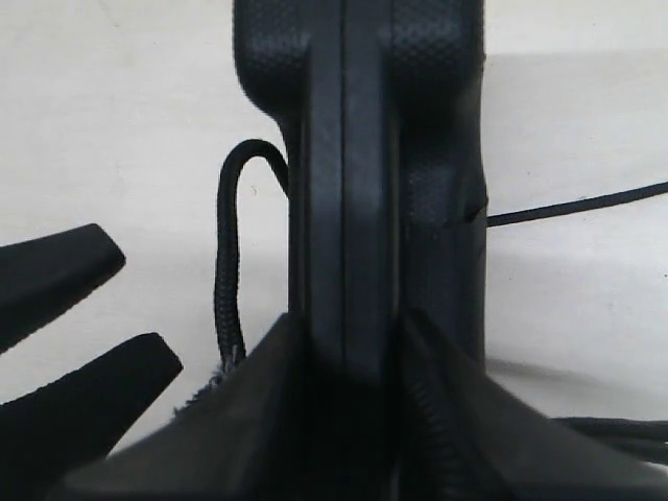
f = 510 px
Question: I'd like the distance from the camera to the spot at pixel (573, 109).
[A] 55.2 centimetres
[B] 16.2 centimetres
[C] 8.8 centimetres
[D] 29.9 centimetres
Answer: D

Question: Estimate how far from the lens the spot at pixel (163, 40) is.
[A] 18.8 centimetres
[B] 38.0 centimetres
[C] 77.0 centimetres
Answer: B

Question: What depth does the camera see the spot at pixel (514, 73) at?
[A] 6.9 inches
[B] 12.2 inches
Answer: B

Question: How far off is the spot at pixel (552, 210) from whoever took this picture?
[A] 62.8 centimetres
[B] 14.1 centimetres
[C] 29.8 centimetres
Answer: C

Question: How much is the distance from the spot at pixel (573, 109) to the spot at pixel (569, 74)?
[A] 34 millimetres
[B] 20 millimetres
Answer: B

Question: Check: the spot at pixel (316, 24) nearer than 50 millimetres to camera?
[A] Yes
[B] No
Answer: B

